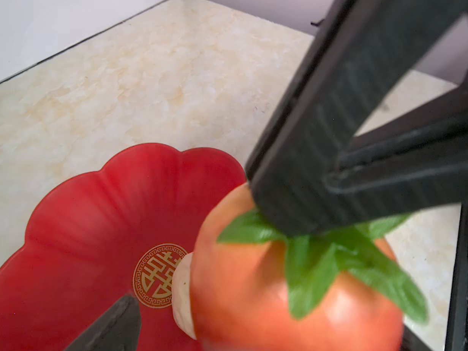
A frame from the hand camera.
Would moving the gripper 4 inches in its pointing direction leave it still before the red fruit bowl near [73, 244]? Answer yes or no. Yes.
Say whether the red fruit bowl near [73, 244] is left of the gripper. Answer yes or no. Yes.
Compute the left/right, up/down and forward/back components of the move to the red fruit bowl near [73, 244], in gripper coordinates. Left 6.7 inches / down 3.6 inches / forward 5.3 inches.
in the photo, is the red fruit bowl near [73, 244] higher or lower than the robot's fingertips Higher.
